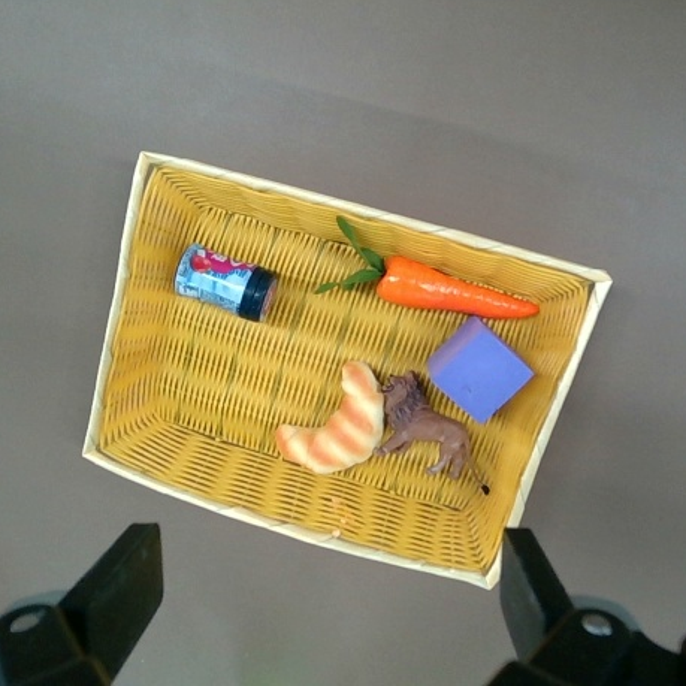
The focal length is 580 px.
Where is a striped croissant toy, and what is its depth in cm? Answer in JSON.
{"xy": [331, 447], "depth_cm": 52.0}
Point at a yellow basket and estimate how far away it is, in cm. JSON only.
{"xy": [198, 383], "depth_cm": 55.6}
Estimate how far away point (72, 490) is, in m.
0.591
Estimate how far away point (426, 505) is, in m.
0.553
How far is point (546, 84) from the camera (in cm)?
48.8
